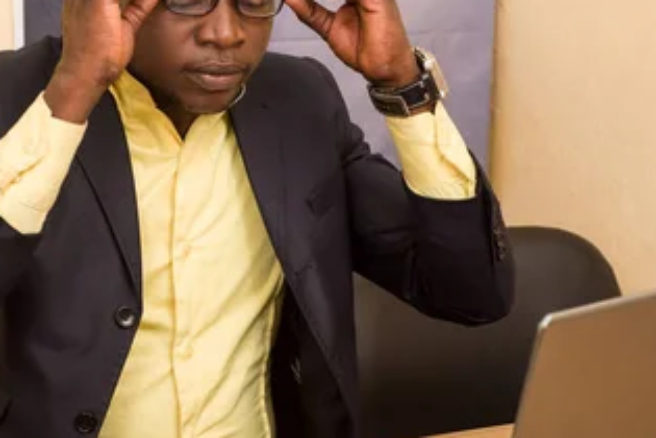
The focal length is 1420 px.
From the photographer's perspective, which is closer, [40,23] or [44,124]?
[44,124]

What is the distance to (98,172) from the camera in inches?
61.5

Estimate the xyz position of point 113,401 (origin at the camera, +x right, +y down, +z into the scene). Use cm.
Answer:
(-24, 20, 156)

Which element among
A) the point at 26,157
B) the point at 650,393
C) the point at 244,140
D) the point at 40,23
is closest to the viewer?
the point at 650,393

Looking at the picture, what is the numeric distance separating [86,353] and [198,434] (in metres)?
0.17

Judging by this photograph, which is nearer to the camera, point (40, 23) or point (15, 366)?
point (15, 366)

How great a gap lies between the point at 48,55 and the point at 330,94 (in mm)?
366

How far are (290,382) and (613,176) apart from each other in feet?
3.46

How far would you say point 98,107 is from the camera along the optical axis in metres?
1.60

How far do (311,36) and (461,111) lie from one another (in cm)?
37

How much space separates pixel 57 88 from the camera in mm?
1415

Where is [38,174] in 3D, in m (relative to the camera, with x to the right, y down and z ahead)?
(-0.28, -0.04, 1.38)

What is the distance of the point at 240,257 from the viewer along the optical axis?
1.65m

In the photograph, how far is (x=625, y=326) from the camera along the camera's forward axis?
0.99m

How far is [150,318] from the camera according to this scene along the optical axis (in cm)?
159

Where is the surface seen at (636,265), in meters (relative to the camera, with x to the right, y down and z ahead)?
(0.53, 0.08, 2.50)

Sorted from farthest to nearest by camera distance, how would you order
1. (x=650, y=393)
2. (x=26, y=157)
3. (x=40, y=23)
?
(x=40, y=23) → (x=26, y=157) → (x=650, y=393)

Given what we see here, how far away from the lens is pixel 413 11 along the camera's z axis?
274 centimetres

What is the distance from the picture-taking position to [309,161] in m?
1.69

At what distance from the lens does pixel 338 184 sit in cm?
171

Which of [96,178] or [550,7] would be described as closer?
[96,178]

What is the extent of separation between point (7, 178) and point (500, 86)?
160cm

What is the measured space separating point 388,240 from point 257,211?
6.7 inches
